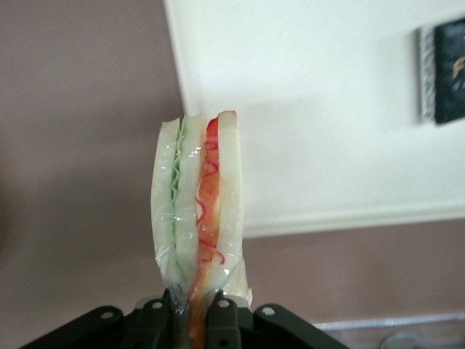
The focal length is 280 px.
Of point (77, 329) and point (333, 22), point (77, 329) is higher.
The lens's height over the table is 25 centimeters.
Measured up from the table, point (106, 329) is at 18 centimeters.
